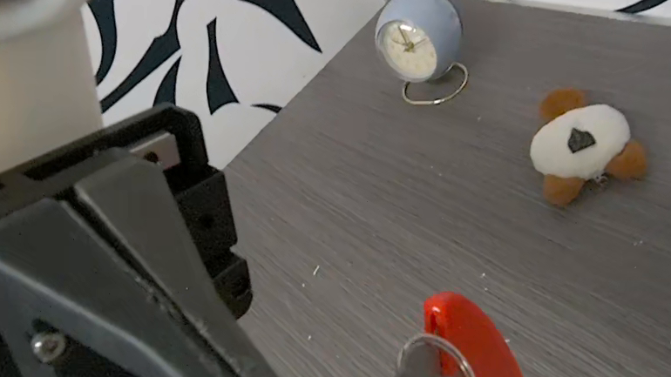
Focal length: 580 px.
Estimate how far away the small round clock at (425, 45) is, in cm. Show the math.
True size ≈ 8.7 cm
Edge pixels: (379, 52), (460, 41)
Size in the image = √((460 - 379)² + (52 - 41)²) = 82 px
Depth = focal length · true size / size in the image = 580 · 8.7 / 82 = 61.5 cm
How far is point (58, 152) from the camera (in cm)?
15.2
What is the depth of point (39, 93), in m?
0.141
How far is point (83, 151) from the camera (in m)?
0.157
